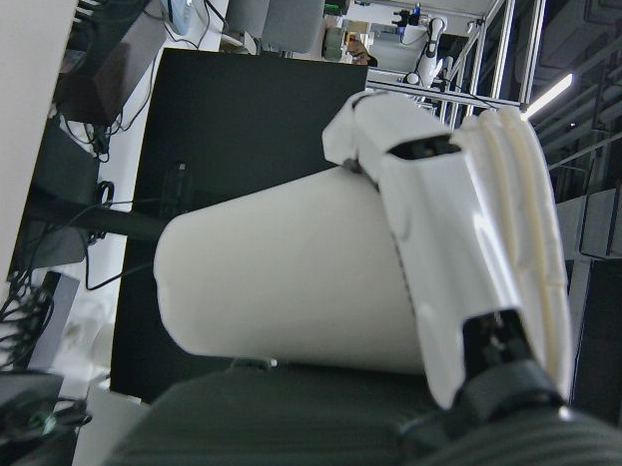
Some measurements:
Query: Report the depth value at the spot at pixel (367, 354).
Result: The spot at pixel (367, 354) sits about 121 mm away.
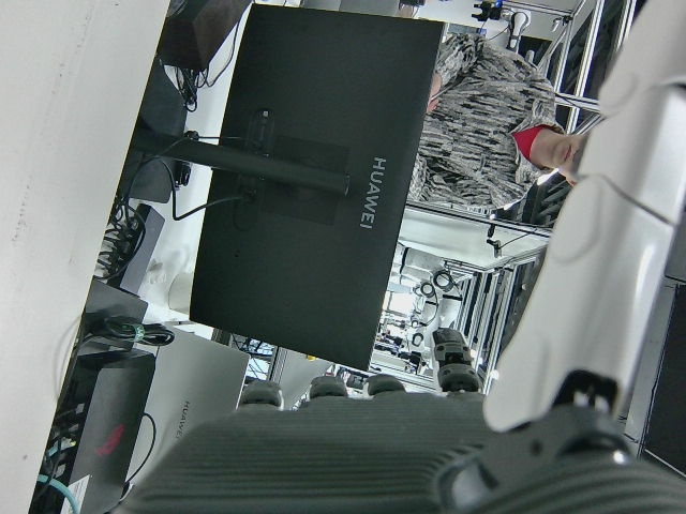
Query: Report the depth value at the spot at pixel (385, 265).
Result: The spot at pixel (385, 265) sits about 738 mm away.
